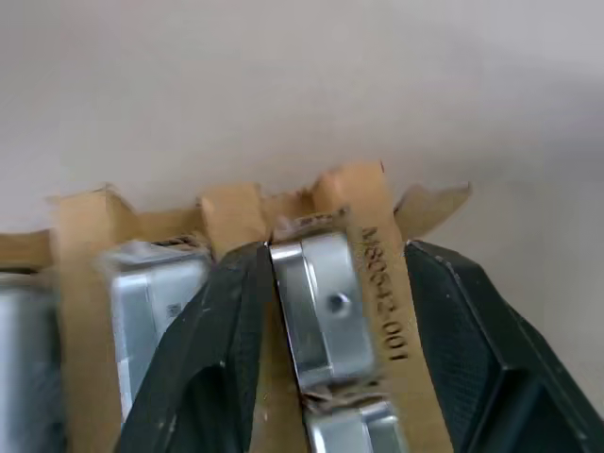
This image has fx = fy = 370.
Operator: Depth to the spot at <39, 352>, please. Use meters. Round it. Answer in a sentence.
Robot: In camera coordinates, the spot at <39, 352> has a depth of 0.09 m.
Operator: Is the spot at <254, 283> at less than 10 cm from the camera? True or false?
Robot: true
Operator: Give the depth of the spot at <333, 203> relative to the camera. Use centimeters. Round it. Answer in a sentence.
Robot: The spot at <333, 203> sits 13 cm from the camera.
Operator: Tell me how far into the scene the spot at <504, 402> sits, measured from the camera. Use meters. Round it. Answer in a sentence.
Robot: From the viewpoint of this photo, the spot at <504, 402> is 0.06 m away.
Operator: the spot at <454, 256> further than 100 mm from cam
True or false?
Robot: false
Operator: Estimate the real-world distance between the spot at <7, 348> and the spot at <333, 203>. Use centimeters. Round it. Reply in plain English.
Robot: Straight-line distance, the spot at <7, 348> to the spot at <333, 203>: 10 cm.
